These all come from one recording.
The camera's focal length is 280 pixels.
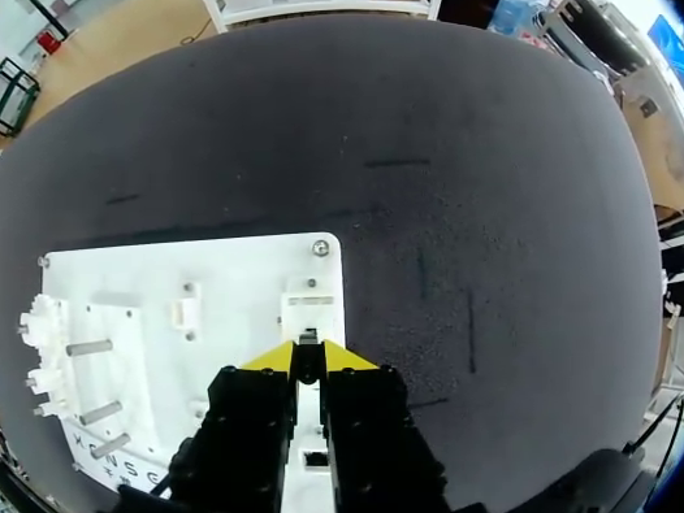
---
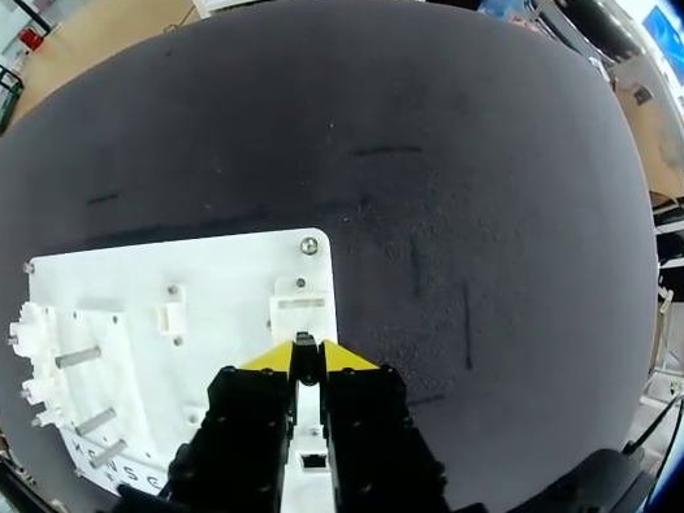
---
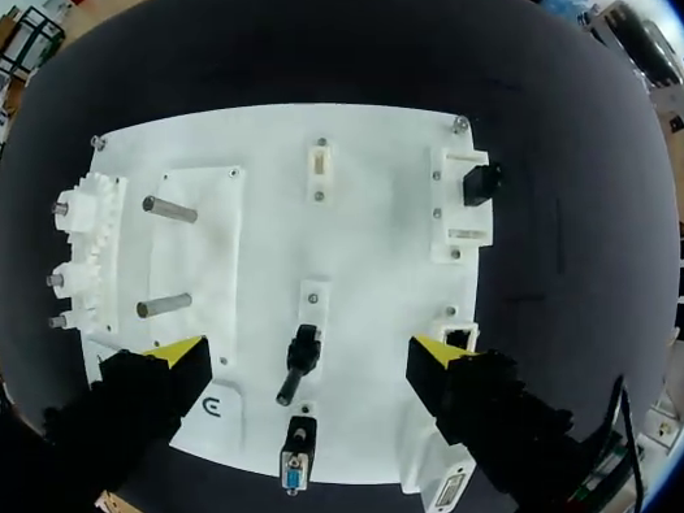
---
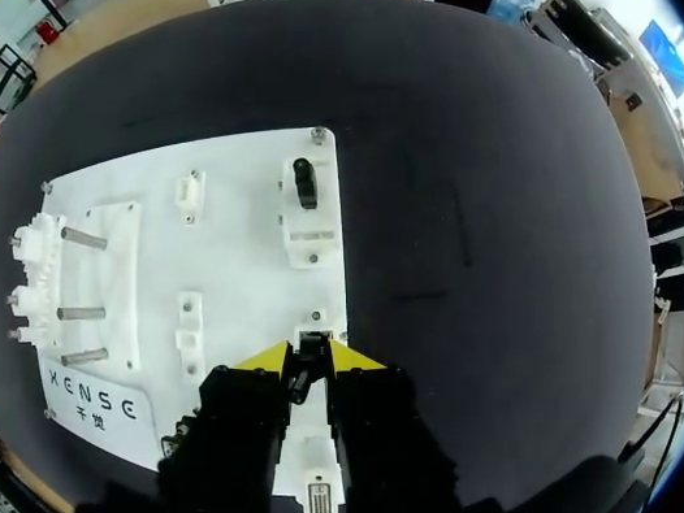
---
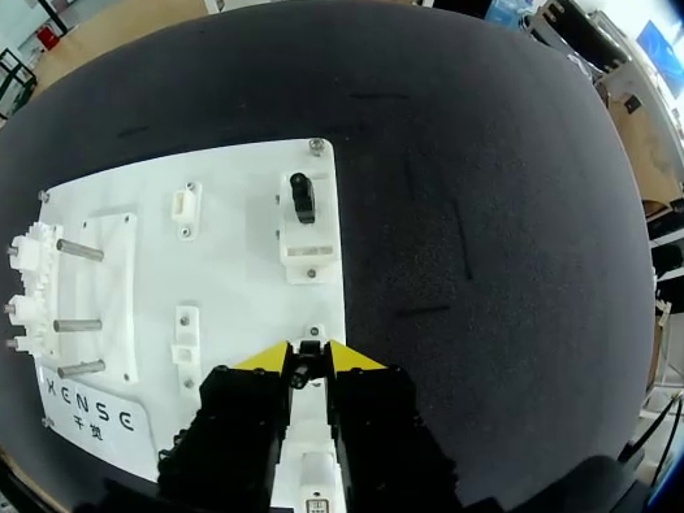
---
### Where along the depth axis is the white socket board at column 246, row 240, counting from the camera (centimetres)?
It's 15.5 cm away.

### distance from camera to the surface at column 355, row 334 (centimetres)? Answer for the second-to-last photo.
It's roughly 16.1 cm from the lens.

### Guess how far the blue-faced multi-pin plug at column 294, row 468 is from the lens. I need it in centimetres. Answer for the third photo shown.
Close to 10.4 cm.

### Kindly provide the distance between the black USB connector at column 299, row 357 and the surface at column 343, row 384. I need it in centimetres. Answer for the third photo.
Straight line: 5.6 cm.

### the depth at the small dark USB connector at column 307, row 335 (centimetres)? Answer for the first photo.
Looks like 13.0 cm.

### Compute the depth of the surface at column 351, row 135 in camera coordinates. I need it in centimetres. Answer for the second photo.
Close to 16.2 cm.

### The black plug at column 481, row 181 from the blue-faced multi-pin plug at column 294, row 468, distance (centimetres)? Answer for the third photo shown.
About 15.8 cm.

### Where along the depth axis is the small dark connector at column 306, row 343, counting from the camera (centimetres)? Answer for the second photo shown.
Close to 10.8 cm.

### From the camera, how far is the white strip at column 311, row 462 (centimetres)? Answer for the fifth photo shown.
Looks like 10.2 cm.

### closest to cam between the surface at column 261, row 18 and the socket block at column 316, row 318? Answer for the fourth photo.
It looks like the socket block at column 316, row 318 is nearer.

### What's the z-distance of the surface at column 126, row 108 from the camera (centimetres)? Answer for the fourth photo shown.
Somewhere near 17.3 cm.

